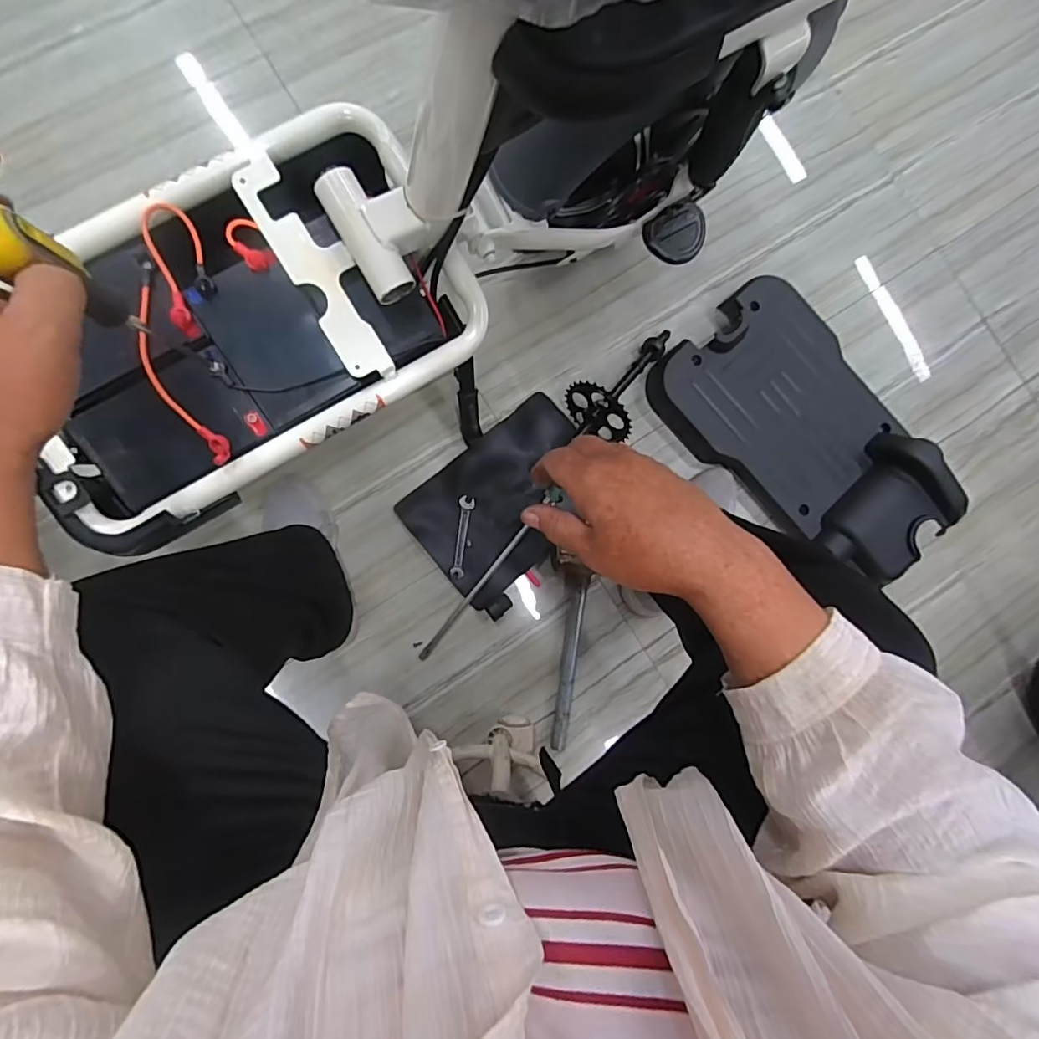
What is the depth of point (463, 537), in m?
0.750
